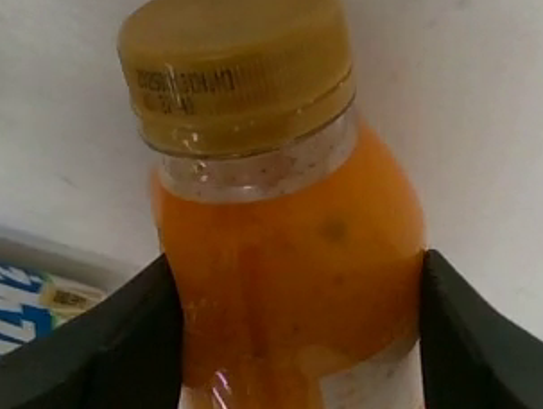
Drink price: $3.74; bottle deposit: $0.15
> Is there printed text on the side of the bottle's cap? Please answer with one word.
Yes
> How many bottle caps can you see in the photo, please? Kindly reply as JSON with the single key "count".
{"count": 1}
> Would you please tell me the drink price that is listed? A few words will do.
The price is $3.74
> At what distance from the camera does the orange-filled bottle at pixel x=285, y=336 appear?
The camera is 12.3 centimeters from the orange-filled bottle at pixel x=285, y=336.
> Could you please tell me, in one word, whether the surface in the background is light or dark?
Light
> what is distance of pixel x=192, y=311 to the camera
13.0 centimeters, roughly.
